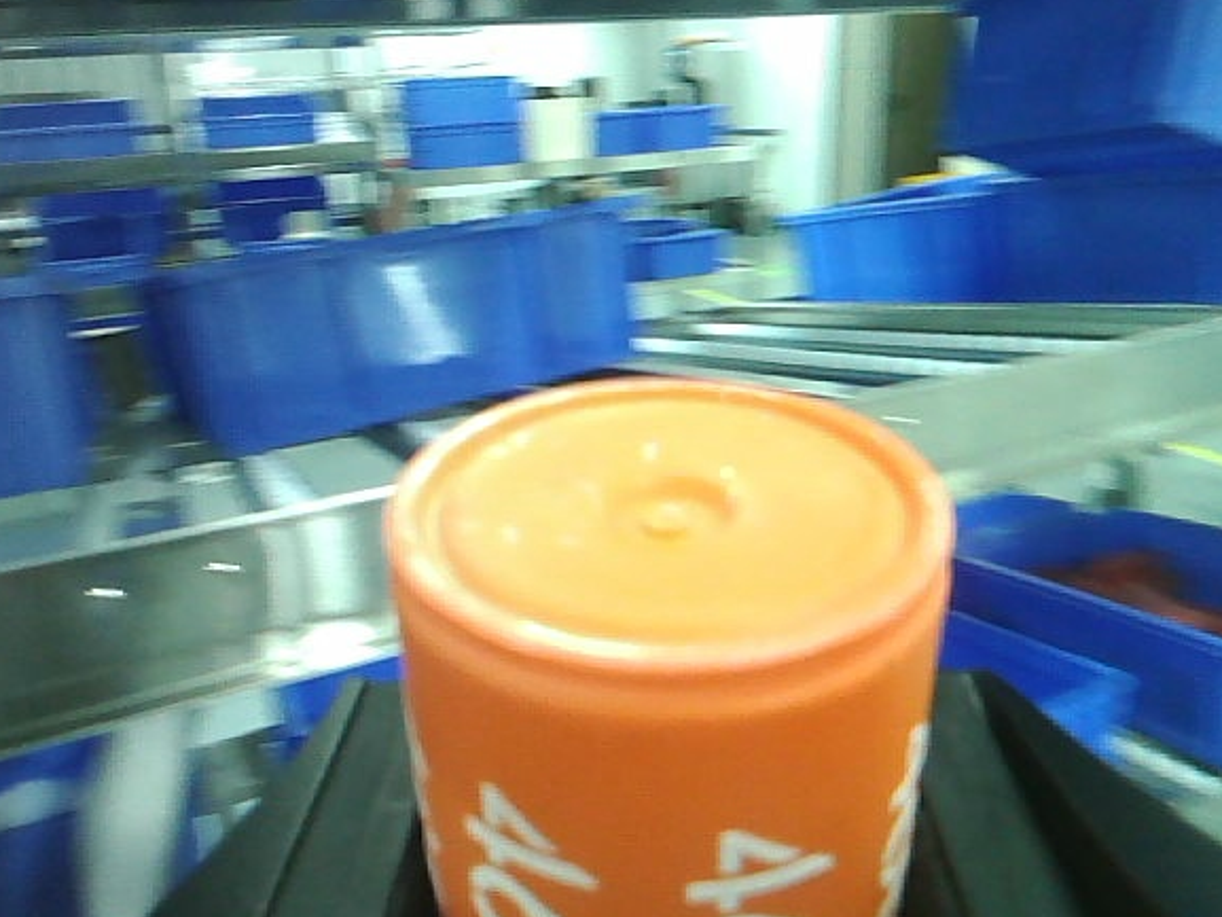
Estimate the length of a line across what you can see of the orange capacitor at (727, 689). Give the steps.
Physical size ~ 4.2 cm
Edge pixels: (407, 689), (932, 689)
Apparent size = 932 - 407 = 525 px
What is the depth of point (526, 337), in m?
1.093
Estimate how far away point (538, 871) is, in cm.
7.9
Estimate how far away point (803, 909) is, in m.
0.081
